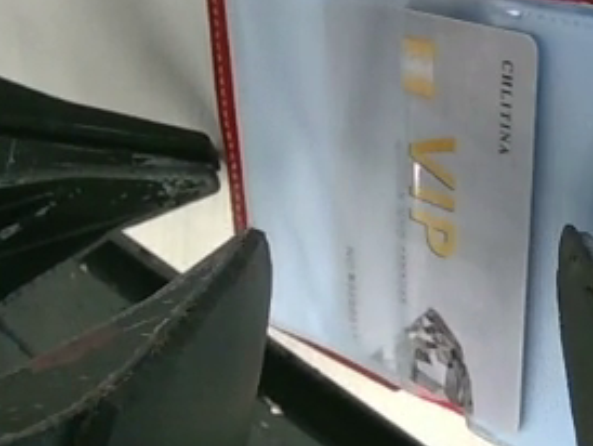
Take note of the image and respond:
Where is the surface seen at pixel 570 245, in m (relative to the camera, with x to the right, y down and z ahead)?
(0.044, 0.004, 0.133)

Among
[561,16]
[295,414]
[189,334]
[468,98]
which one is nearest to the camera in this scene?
[189,334]

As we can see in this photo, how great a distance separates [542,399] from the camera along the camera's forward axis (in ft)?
0.586

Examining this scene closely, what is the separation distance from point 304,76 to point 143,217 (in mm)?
63

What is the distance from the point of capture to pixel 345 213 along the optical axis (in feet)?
0.652

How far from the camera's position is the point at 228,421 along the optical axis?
0.121 metres

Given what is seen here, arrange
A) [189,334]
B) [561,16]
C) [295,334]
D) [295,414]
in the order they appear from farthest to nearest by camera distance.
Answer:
[295,414]
[295,334]
[561,16]
[189,334]

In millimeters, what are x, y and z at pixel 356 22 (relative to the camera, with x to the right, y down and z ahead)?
(12, -42, 174)

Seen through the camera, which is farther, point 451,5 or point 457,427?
point 457,427

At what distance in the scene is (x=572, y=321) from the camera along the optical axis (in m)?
0.128

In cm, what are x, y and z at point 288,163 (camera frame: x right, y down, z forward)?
(-0.1, -1.4, 20.6)

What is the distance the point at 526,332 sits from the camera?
0.571 ft

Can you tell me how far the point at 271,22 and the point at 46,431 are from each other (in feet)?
0.450

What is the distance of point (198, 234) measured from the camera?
257mm

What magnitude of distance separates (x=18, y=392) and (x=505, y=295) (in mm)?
112

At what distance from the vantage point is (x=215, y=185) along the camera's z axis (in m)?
0.226

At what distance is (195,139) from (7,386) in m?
0.139

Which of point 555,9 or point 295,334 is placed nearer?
point 555,9

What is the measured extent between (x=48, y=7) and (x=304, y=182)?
11.5 centimetres

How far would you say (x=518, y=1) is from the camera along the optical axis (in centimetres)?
14.7

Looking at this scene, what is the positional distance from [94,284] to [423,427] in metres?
0.141

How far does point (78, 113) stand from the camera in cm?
20.7

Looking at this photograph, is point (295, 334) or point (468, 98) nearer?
point (468, 98)
